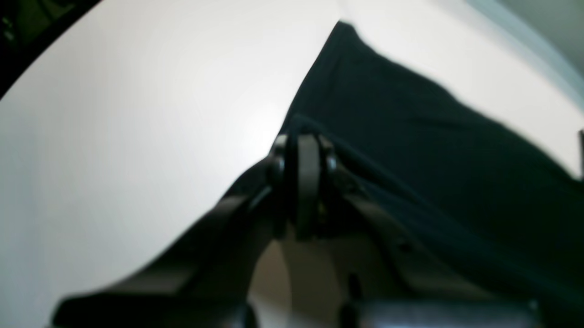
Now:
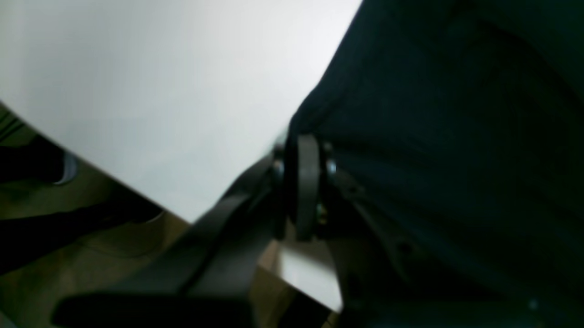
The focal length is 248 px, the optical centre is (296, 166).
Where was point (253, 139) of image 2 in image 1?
out of view
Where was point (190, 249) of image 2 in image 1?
on the gripper
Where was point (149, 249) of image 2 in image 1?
out of view
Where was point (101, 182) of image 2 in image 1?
out of view
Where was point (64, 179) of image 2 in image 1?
out of view
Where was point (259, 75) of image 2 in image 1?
out of view
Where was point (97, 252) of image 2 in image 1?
out of view
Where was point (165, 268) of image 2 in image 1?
on the gripper
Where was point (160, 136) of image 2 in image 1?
out of view
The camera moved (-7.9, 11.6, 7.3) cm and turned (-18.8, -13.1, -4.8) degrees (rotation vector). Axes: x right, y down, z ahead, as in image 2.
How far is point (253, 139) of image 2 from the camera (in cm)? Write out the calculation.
Same point in image 1: out of view, so can't triangulate
Estimated depth ≈ 16.3 cm
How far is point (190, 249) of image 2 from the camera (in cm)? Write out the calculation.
Same point in image 1: it moves with the camera, so can't triangulate
Estimated depth ≈ 5.9 cm
